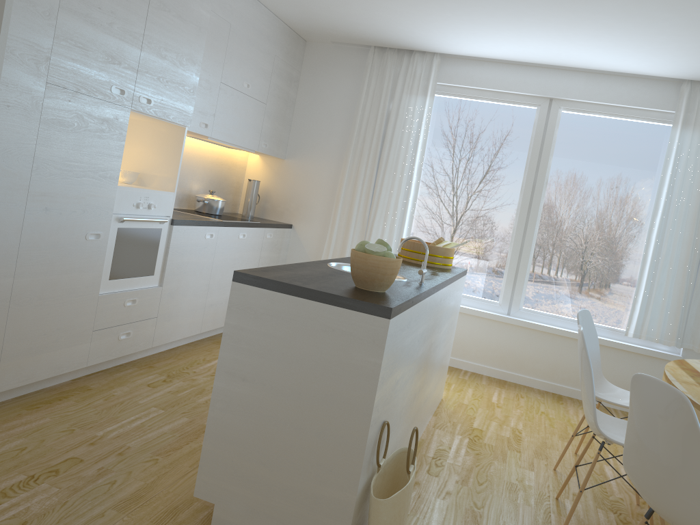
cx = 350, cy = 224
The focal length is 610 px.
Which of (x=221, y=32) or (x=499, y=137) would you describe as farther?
(x=499, y=137)

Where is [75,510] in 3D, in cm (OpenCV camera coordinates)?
(-99, 103, 218)

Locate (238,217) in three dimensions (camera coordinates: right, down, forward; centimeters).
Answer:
(-98, -6, 532)

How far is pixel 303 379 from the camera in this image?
211 cm

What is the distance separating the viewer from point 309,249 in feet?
18.9

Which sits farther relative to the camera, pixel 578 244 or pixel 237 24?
pixel 578 244

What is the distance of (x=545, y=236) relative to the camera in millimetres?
5237

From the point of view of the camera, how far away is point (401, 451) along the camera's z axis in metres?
2.48

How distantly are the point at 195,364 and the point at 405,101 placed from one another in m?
2.90

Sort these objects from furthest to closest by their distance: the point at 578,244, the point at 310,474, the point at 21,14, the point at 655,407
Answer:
the point at 578,244, the point at 21,14, the point at 310,474, the point at 655,407

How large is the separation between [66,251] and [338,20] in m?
2.92

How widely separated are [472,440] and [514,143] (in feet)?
8.93

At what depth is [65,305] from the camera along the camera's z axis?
10.2 ft

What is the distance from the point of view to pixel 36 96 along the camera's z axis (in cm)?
270

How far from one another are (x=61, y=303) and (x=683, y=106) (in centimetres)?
466

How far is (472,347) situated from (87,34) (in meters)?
3.90

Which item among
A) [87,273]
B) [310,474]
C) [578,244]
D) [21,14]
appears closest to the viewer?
[310,474]

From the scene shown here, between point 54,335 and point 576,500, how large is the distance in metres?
2.62

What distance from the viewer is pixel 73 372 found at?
3407 millimetres

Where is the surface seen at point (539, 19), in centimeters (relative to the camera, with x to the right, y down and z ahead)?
(127, -137, 406)

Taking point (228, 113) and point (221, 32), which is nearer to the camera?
point (221, 32)

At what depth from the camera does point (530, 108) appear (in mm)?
5290

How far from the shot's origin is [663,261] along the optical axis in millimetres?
4786
